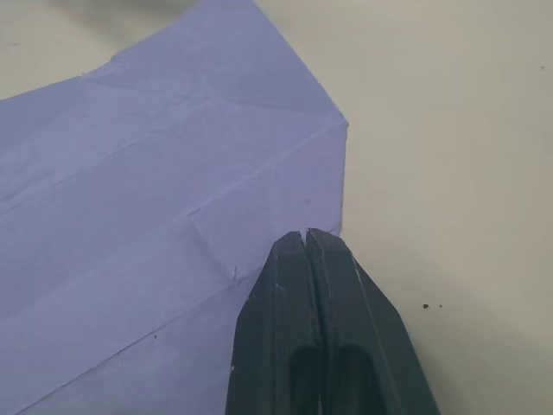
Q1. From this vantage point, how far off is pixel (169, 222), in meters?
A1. 0.107 meters.

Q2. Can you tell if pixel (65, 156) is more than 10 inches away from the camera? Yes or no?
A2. No.

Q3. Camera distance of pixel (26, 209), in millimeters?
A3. 118 millimeters.

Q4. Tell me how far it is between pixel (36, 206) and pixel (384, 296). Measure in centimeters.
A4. 11.9 centimeters.

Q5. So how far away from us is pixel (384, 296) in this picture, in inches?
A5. 2.6 inches.

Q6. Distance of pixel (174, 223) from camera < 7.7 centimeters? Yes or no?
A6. No.

